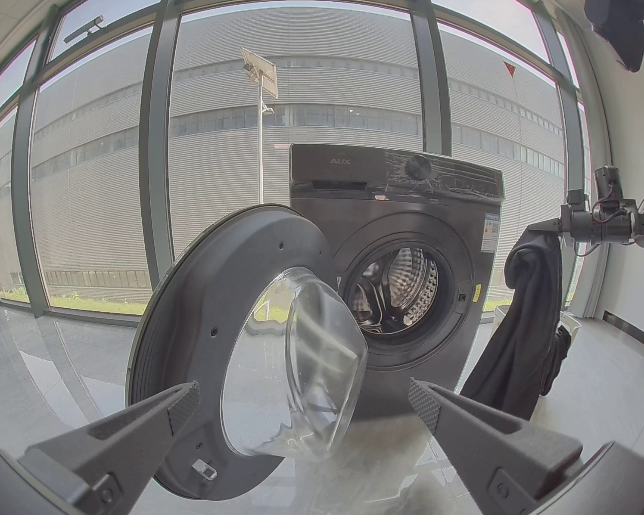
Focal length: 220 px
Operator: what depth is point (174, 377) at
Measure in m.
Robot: Close to 0.145 m.
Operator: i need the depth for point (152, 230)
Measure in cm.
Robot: I'd estimate 96.6 cm.
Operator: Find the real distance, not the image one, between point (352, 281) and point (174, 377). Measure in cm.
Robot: Around 46.0 cm.
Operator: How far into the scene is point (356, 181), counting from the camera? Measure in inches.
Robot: Roughly 19.4 in.
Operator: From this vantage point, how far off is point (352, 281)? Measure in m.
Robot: 0.558 m.
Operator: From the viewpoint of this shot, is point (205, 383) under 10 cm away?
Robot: no
